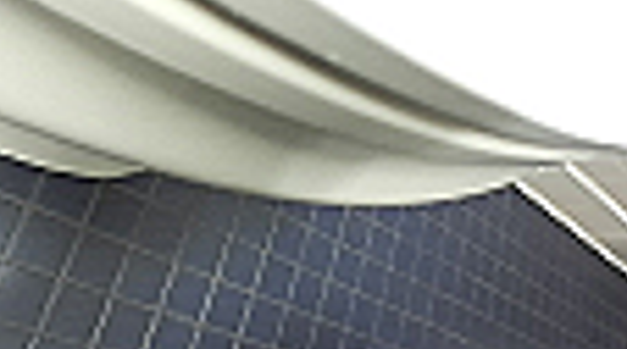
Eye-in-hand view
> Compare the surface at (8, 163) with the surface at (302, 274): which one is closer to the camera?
That would be the surface at (8, 163).
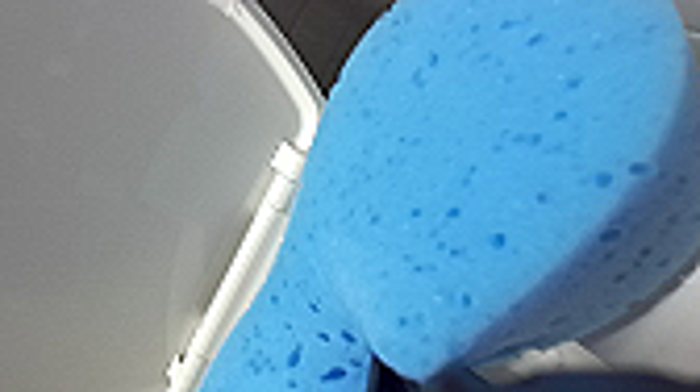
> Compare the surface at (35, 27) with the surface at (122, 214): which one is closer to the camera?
That would be the surface at (35, 27).
